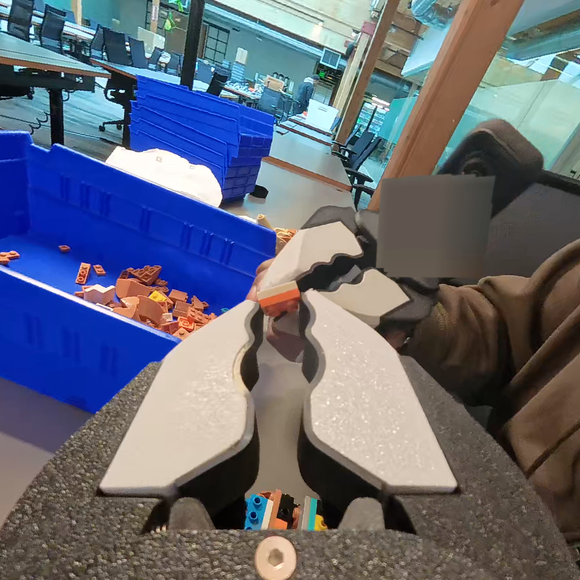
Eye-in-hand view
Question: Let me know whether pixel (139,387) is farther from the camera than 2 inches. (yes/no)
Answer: Yes.

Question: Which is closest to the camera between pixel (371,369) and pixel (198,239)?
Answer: Pixel (371,369).

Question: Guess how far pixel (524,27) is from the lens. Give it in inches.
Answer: 159.5 inches.

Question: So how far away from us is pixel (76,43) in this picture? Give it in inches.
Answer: 188.3 inches.

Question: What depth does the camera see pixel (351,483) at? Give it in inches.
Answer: 2.5 inches.

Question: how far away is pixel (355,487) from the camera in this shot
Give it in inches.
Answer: 2.4 inches.

